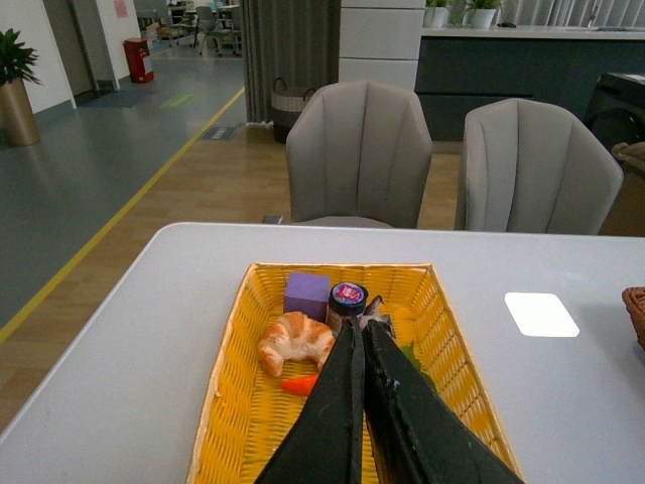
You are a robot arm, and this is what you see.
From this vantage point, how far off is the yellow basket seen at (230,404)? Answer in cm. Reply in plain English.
The depth of the yellow basket seen at (230,404) is 41.3cm.
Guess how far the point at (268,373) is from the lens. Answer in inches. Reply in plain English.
The camera sees the point at (268,373) at a depth of 19.3in.
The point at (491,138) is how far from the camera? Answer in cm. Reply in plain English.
The point at (491,138) is at a depth of 103.4cm.
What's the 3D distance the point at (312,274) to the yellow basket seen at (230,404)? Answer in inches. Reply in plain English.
The estimated distance from the yellow basket seen at (230,404) to the point at (312,274) is 8.4in.
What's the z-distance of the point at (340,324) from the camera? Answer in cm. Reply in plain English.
From the viewpoint of this photo, the point at (340,324) is 50.2cm away.
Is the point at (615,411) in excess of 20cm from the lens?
yes
